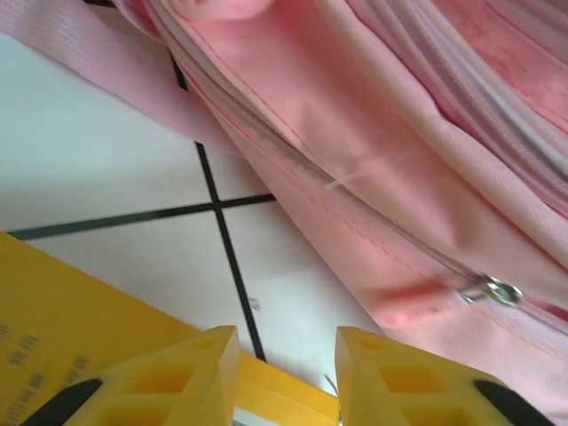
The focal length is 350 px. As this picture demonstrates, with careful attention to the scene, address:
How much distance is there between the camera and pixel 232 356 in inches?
3.45

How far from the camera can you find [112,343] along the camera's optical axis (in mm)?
103

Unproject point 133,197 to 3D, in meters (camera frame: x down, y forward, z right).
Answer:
(-0.007, 0.134, -0.057)

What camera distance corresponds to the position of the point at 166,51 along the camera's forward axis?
0.530ft

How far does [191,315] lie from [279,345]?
0.039 metres

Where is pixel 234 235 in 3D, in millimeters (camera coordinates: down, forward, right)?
(9, 150, -20)

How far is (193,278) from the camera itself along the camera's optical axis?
0.135 m

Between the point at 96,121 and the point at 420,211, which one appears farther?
the point at 96,121

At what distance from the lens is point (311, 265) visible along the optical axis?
0.165 meters

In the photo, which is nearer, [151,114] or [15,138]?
[15,138]

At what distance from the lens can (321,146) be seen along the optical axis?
0.366ft

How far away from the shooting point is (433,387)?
2.68 inches

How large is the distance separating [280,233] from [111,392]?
107mm

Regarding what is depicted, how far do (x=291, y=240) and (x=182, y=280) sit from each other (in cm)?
5.4

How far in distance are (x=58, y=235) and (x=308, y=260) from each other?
0.332ft

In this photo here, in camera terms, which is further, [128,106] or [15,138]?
[128,106]

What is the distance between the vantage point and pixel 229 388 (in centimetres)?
8.4
